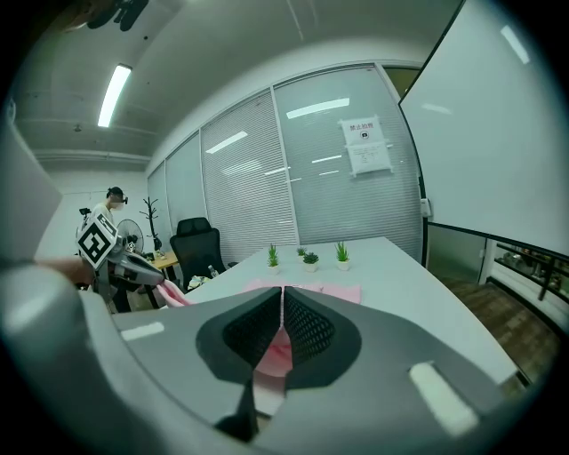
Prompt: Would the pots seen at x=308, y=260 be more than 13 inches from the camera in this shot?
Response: yes

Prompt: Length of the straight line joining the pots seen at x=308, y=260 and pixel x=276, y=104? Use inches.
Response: 56.2 inches

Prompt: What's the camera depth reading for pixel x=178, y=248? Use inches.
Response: 44.8 inches

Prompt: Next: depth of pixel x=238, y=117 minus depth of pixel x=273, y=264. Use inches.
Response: 23.3 inches

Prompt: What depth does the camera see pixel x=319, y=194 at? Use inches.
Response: 42.1 inches

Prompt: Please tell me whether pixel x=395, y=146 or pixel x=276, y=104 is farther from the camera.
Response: pixel x=276, y=104

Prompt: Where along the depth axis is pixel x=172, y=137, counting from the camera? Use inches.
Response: 66.9 inches

